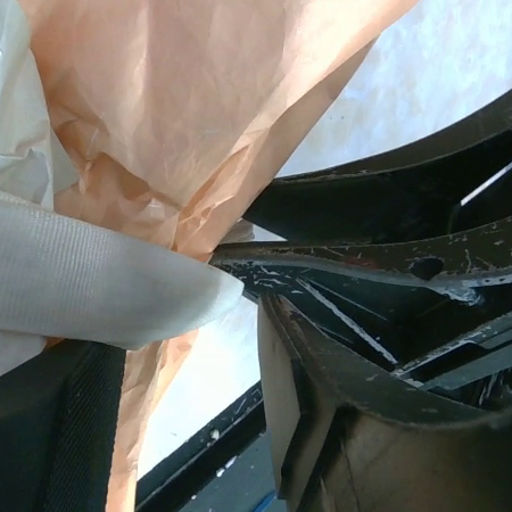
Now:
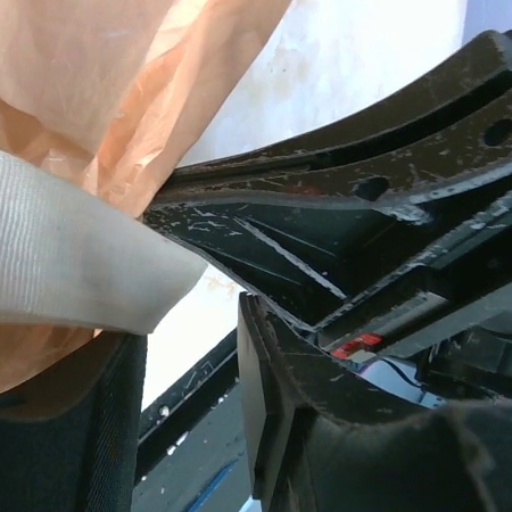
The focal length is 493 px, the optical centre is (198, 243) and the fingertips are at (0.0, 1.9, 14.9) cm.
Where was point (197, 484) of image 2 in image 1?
[242, 508]
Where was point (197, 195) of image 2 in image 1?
[264, 255]
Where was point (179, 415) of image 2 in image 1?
[228, 439]
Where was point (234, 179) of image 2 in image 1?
[300, 244]
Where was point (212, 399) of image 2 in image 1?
[260, 426]
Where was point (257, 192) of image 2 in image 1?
[319, 260]
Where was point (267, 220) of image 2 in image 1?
[327, 283]
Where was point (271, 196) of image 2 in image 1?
[331, 264]
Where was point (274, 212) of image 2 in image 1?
[334, 278]
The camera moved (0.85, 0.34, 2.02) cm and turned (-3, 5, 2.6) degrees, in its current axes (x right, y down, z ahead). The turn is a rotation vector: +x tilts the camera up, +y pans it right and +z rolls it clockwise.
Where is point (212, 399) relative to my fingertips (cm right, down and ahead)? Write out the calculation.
Match in image 1: (260, 426)
Lens distortion: small, but the shift is too small to rely on once the turn is undone
Depth ≈ 30.7 cm
Right of the camera = (x − centre x) × depth ÷ focal length = (212 − 198) × 30.7 ÷ 493 = 0.9 cm
Down from the camera = (y − centre y) × depth ÷ focal length = (399 − 243) × 30.7 ÷ 493 = 9.7 cm
From the fingertips = (right, down, depth) − fingertips = (0.9, 9.7, 30.7) − (0.0, 1.9, 14.9) = (0.9, 7.8, 15.8) cm
Between the fingers? no
